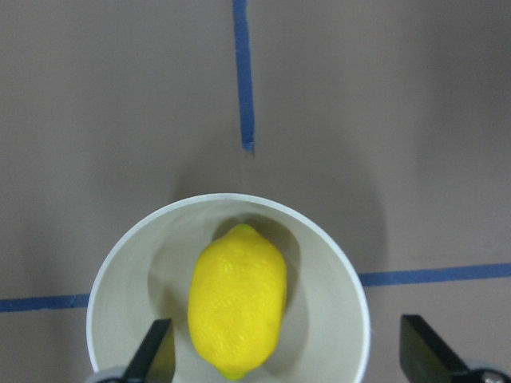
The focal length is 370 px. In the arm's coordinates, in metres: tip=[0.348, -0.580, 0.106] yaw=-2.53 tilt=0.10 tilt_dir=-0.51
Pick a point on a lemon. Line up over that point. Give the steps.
Lemon: at (236, 302)
Spot straight below the gripper: (282, 290)
Error right in the image ≈ -0.025 m
Error up in the image ≈ -0.004 m
Image right, in the arm's axes = (cos(yaw), sin(yaw)) = (cos(-2.53), sin(-2.53)) = (-0.819, -0.574)
Image up, in the arm's axes = (-sin(yaw), cos(yaw)) = (0.574, -0.819)
Move = error right × image right + error up × image up = -0.025 × (-0.819, -0.574) + (-0.004) × (0.574, -0.819) = (0.018, 0.018) m
Goal = tip + move = (0.348, -0.580) + (0.018, 0.018) = (0.366, -0.562) m
Length of the move = √(0.018² + 0.018²) = 0.025 m
Lined up to begin with (within 0.02 m)? 0.025 ≥ 0.02, so no
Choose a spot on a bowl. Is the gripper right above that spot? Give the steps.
Bowl: at (142, 281)
Spot straight below the gripper: (282, 290)
Error right in the image ≈ -0.088 m
Error up in the image ≈ 0.001 m
Image right, in the arm's axes = (cos(yaw), sin(yaw)) = (cos(-2.53), sin(-2.53)) = (-0.819, -0.574)
Image up, in the arm's axes = (-sin(yaw), cos(yaw)) = (0.574, -0.819)
Move = error right × image right + error up × image up = -0.088 × (-0.819, -0.574) + 0.001 × (0.574, -0.819) = (0.073, 0.050) m
Goal = tip + move = (0.348, -0.580) + (0.073, 0.050) = (0.421, -0.530) m
Length of the move = √(0.073² + 0.050²) = 0.088 m
Lined up (within 0.02 m)? 0.088 ≥ 0.02, so no
